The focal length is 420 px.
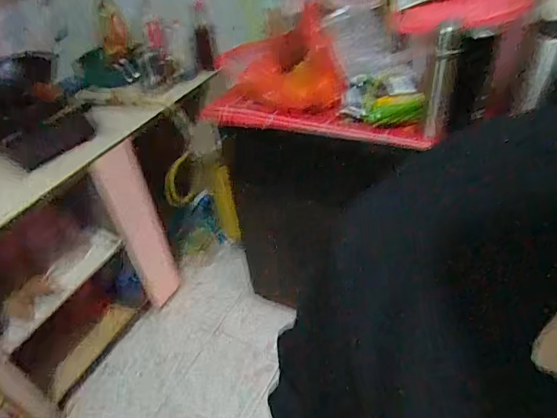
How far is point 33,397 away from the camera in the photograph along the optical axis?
4.339 feet

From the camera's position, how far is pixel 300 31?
1.02 metres

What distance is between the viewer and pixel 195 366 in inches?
61.41

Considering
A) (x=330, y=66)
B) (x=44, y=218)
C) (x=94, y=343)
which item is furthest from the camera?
(x=94, y=343)

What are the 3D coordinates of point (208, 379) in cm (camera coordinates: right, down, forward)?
(-25.5, 61.7, 153.6)

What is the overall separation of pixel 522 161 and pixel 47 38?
1.37 metres

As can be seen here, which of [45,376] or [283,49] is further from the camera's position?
[45,376]

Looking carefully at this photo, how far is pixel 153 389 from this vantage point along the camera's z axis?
149.2 cm

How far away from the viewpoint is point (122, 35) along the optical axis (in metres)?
1.39

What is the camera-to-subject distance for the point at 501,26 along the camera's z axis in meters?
0.86

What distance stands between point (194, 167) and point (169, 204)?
0.19 m

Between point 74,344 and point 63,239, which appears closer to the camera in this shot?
point 63,239

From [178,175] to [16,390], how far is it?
2.742 feet

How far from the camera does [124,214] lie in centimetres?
149.0

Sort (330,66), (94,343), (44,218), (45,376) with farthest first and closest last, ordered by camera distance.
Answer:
(94,343)
(45,376)
(44,218)
(330,66)

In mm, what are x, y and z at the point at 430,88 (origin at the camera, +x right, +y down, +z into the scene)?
(322, -257, 898)

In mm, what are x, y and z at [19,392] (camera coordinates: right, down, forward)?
(-774, 548, 1266)

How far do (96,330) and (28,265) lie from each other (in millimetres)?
402

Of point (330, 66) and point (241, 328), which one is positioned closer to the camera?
point (330, 66)

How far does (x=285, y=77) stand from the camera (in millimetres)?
1004

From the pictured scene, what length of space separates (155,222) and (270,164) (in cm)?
51.5

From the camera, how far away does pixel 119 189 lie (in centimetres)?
142.1

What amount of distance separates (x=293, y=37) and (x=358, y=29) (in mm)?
167
